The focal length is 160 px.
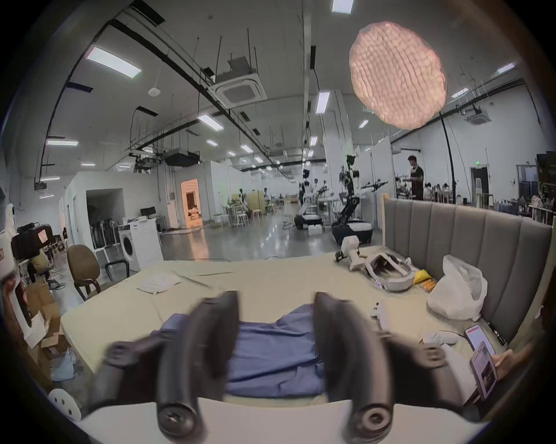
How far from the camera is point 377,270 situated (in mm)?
725

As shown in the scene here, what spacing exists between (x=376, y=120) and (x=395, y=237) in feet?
27.87

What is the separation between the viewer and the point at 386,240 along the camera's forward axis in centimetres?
102.9

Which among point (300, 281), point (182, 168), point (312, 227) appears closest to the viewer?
point (300, 281)

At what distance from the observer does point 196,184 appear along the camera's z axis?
700.4 cm

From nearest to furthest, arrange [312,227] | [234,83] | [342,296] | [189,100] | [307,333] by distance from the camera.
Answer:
[307,333], [342,296], [234,83], [312,227], [189,100]

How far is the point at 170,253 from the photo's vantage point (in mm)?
3263

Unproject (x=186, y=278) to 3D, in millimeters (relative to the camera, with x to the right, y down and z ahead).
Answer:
(-600, 366, 926)

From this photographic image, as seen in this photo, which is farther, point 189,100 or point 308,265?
point 189,100

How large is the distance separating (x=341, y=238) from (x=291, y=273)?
6.431 ft

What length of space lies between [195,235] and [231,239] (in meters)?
1.76

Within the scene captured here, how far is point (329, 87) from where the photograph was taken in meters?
4.77

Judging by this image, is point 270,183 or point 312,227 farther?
point 270,183

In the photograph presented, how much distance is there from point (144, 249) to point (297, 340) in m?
2.87

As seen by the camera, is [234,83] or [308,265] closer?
[308,265]

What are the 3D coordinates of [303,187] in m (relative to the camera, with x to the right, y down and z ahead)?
(0.627, -0.876, 4.047)

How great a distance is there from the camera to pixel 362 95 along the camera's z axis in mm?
998

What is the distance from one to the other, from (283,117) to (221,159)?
145.43 inches

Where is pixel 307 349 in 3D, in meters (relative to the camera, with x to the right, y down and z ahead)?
(0.086, 0.368, 0.379)

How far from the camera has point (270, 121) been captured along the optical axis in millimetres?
7160

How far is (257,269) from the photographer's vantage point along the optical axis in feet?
3.34

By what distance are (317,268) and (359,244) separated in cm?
196.8

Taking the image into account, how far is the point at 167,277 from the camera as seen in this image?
33.69 inches
